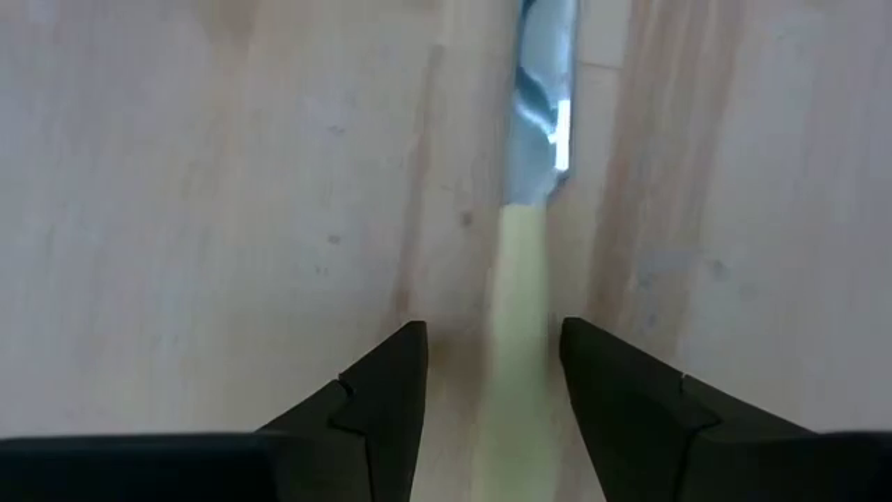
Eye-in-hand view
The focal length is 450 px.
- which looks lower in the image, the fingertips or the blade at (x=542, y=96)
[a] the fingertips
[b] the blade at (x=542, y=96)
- a
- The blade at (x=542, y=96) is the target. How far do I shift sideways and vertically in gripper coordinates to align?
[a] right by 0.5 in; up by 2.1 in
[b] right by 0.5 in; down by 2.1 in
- a
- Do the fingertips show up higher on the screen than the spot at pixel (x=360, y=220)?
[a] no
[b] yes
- a
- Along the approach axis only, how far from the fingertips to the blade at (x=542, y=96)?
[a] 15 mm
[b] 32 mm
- a
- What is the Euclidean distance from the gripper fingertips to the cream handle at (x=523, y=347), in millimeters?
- 8 mm
